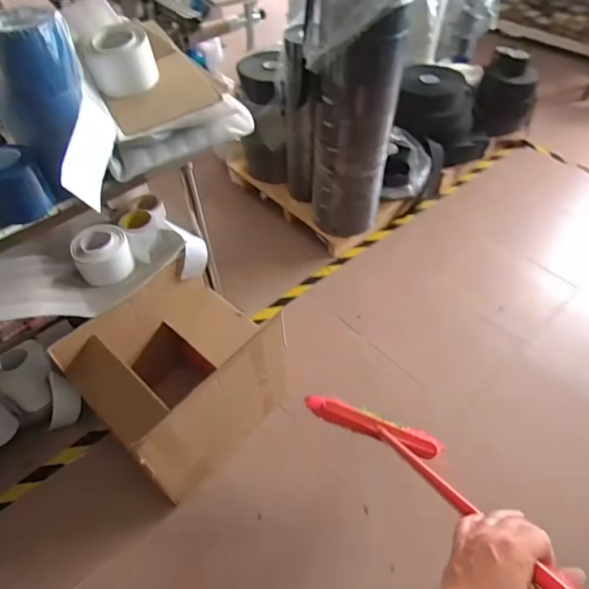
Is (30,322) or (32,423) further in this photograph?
(32,423)

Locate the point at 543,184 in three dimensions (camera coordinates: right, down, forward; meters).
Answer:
(1.275, -0.563, 2.302)

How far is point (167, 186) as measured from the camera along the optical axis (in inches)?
56.58

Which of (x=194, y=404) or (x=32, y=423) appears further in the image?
(x=32, y=423)

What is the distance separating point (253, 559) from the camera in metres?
1.279

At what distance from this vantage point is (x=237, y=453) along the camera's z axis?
1371mm

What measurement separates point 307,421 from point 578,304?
1.115 metres

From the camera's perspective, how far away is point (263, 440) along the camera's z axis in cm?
137.8

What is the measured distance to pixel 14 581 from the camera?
1345 mm

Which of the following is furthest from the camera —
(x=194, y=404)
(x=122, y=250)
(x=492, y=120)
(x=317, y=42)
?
(x=492, y=120)

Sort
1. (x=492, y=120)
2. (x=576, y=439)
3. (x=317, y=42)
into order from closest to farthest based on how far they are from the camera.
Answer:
(x=317, y=42) → (x=576, y=439) → (x=492, y=120)

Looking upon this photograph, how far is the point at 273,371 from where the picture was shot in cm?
134.2

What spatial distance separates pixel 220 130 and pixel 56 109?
0.323m

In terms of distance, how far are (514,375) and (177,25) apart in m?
2.476

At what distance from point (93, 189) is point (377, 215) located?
1.217 metres

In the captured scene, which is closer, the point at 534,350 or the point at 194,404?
the point at 194,404

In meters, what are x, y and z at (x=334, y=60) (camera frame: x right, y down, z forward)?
(0.123, -0.713, 1.368)

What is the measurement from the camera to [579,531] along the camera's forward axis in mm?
1526

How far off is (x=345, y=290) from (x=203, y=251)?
684 millimetres

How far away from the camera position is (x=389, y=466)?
1.243 metres

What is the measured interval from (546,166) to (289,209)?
1373 millimetres

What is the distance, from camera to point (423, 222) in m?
2.019

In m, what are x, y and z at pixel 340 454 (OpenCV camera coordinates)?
(0.133, 0.465, 1.310)
